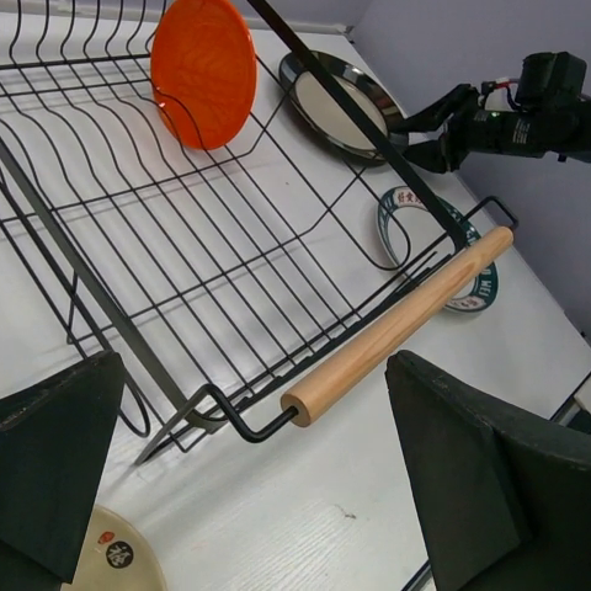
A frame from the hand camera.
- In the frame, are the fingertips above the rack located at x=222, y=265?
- No.
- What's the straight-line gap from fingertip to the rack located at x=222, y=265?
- 34.0 centimeters.
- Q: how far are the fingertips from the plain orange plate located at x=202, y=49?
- 44.7 centimeters.
